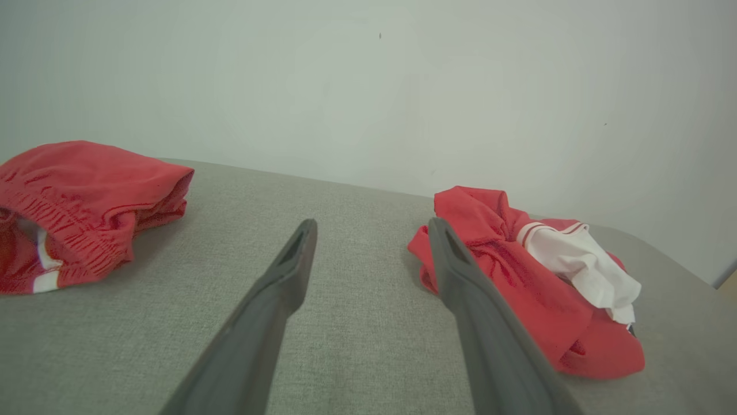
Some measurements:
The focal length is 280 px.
Q1. How much extra distance from the camera does the point at (78, 15) have compared with the garment near (506, 271)? Use centimeters.
A1. 20.4

Q2. Given the point at (65, 196) and the point at (286, 208), return the one farther from the camera.
A2. point at (286, 208)

Q3. how far away is the point at (624, 204) from the camera in this shot
Use centimeters.
A3. 75.5

Q4. For this image, determine the depth of the point at (562, 75). Use centimeters.
A4. 58.5

Q5. Does the point at (248, 196) lie beyond 20 cm of the camera? Return a boolean.
A5. true

Q6. what depth is the point at (418, 400) at
Use centimeters.
A6. 19.2

Q7. Roughly how far is the point at (286, 208) from the point at (624, 204) in the actual scene? Use centimeters.
A7. 91.6

